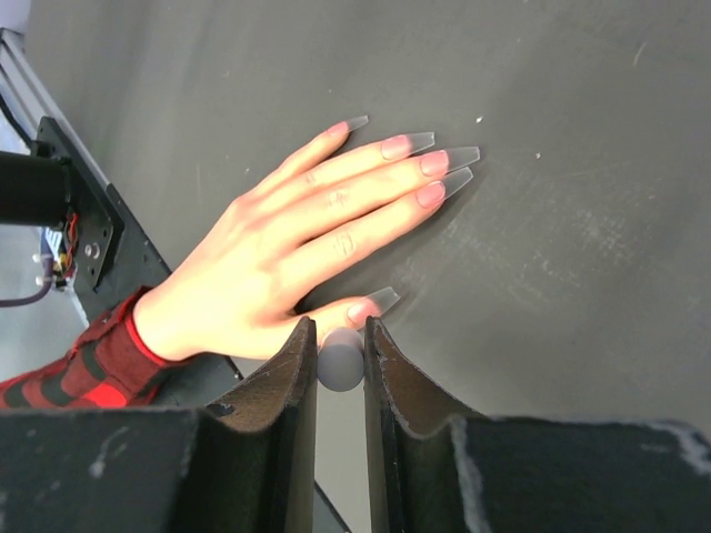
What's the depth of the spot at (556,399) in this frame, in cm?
About 15.6 cm.
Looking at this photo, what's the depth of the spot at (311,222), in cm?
About 19.5 cm.
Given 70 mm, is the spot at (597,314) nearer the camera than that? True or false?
False.
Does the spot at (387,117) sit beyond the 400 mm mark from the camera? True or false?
False.
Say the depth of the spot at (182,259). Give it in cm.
About 30.2 cm.
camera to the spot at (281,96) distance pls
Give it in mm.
About 239 mm.
